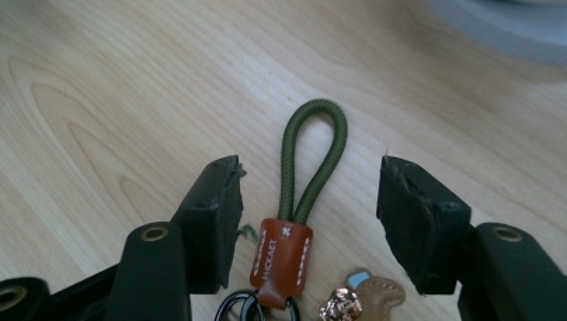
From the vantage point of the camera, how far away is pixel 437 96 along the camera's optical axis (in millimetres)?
161

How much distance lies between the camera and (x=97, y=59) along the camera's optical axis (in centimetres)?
18.7

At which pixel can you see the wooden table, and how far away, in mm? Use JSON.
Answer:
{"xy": [115, 84], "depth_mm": 181}

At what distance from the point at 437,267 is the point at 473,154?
0.329ft

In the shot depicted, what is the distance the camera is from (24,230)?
0.542ft

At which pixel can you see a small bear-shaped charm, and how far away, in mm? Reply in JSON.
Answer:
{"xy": [357, 300], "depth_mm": 137}

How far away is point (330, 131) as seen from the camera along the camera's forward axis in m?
0.16

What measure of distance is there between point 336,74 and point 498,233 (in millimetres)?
121

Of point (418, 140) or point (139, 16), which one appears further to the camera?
point (139, 16)

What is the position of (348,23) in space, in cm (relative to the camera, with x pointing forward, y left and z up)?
(17.6, -3.8, 8.0)

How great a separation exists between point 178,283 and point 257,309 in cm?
9.6

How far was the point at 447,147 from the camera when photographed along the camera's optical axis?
15.4 centimetres

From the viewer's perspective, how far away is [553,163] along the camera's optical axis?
5.79 inches

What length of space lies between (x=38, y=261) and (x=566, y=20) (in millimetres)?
296

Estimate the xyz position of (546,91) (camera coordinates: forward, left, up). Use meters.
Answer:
(0.156, -0.136, 0.036)

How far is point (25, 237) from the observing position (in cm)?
16.4

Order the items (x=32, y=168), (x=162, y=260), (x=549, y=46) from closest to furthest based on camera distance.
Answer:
(x=162, y=260)
(x=549, y=46)
(x=32, y=168)

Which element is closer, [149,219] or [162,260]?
[162,260]

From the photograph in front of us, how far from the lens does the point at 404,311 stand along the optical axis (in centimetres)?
13.7
